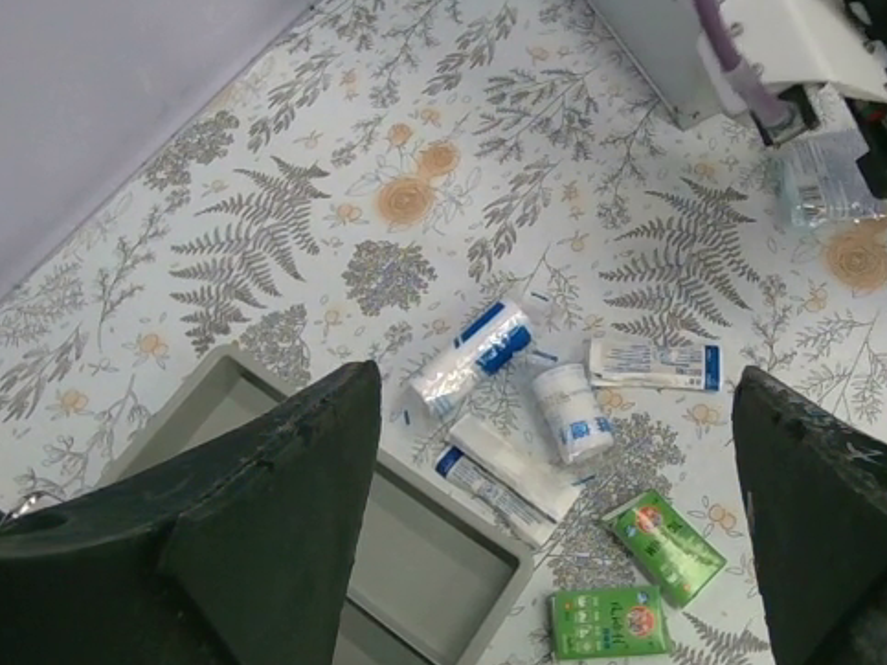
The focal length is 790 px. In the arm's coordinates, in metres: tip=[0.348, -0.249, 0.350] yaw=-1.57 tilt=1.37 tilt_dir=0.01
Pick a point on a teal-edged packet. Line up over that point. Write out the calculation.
Teal-edged packet: at (680, 559)
Going straight down, the gripper lands at: (581, 594)
Offset right in the picture ≈ 0.054 m
Offset up in the picture ≈ 0.017 m
Picture right, in the arm's axes = (cos(yaw), sin(yaw)) = (cos(-1.57), sin(-1.57)) = (0.001, -1.000)
Picture up, in the arm's axes = (-sin(yaw), cos(yaw)) = (1.000, 0.001)
Move = offset right × picture right + offset up × picture up = 0.054 × (0.001, -1.000) + 0.017 × (1.000, 0.001) = (0.017, -0.054) m
Target = tip + move = (0.348, -0.249) + (0.017, -0.054) = (0.365, -0.303) m
Distance to move = √(0.017² + (-0.054)²) = 0.057 m
Lined up already (within 0.02 m)? 0.057 ≥ 0.02, so no
